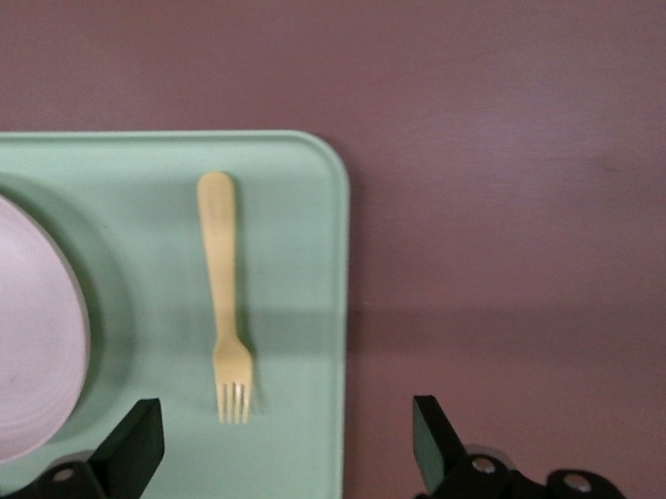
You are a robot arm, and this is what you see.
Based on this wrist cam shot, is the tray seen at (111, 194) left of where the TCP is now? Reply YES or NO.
YES.
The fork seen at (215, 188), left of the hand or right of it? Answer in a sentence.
To center on the fork seen at (215, 188), the arm must translate left.
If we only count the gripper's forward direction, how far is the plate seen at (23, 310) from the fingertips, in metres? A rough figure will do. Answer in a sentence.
Only counting the approach direction, the plate seen at (23, 310) is forward of the fingertip plane by 0.12 m.
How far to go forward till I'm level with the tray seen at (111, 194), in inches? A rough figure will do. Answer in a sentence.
Along the gripper's pointing direction, the tray seen at (111, 194) lies ahead of the fingertips by 4 in.
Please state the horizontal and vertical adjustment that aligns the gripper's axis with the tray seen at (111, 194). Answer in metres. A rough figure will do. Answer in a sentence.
To center the tray seen at (111, 194) on the tool axis, the gripper moves 0.11 m to the left and 0.08 m up.
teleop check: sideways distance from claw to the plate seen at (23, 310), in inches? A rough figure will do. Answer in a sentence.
The side-to-side move that centers the gripper on the plate seen at (23, 310) is 7 in to the left.
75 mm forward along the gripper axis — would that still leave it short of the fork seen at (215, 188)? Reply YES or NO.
YES.
